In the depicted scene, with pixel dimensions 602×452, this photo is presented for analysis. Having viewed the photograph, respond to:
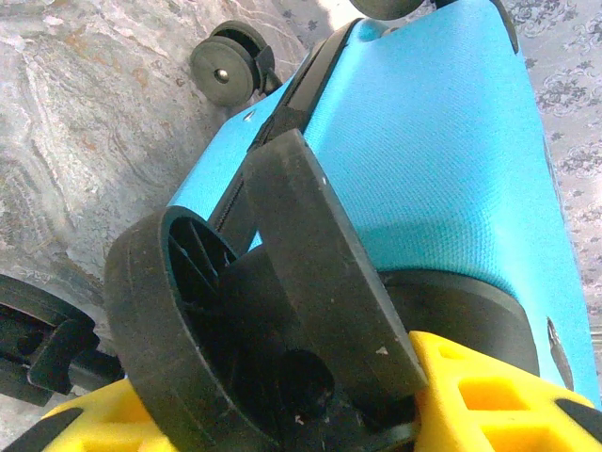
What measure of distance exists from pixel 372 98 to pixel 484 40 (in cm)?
5.3

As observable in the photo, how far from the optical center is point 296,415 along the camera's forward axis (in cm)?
6.7

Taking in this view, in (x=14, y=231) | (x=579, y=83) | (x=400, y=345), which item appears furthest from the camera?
(x=579, y=83)

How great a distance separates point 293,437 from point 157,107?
0.931 ft

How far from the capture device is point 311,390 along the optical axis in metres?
0.069

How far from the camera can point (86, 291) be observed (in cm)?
22.6

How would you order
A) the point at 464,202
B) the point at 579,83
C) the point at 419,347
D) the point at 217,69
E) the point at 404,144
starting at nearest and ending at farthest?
the point at 419,347
the point at 464,202
the point at 404,144
the point at 217,69
the point at 579,83

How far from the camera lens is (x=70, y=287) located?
8.64 inches

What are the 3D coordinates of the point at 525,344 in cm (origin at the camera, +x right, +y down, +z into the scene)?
(5.9, 3.2, 9.9)

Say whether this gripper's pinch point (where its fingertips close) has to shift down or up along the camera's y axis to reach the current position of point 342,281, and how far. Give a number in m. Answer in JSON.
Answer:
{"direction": "up", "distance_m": 0.027}

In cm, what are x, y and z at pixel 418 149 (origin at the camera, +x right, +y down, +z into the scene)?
(3.8, -2.6, 12.4)

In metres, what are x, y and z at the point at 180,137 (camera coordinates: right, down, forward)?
(-0.102, -0.072, 0.298)

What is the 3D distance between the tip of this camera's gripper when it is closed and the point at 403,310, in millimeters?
28

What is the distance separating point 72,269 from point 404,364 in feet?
0.751

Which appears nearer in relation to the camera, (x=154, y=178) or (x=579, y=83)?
(x=154, y=178)

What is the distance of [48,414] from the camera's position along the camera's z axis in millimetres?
61

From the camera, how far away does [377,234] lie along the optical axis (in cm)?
11.0

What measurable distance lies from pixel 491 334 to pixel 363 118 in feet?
0.305

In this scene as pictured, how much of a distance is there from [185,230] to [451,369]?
2.41 inches

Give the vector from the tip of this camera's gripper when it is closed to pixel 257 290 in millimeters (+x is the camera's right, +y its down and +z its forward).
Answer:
(-11, -22, -19)

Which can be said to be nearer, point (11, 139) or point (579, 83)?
point (11, 139)

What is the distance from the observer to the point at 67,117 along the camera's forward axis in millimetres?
238

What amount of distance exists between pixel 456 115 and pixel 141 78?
0.250m

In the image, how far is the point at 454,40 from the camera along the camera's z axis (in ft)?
0.509

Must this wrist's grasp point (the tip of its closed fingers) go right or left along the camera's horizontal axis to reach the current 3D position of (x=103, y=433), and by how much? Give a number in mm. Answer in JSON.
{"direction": "left", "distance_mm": 32}

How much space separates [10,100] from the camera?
217 millimetres

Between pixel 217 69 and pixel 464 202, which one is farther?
pixel 217 69
